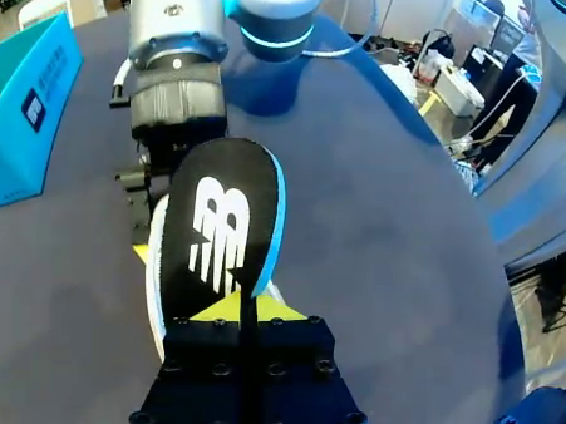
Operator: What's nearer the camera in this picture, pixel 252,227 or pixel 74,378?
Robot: pixel 252,227
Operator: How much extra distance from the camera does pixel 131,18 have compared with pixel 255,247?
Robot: 4.9 cm
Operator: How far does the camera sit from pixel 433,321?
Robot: 26.6 cm
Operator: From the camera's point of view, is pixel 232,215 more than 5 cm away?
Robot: yes
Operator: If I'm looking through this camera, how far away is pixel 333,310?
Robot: 26.1 cm
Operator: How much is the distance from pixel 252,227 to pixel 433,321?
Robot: 28.0 cm
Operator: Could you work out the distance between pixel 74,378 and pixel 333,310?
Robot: 29.0 cm
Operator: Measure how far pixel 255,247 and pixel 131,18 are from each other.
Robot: 23.4 cm
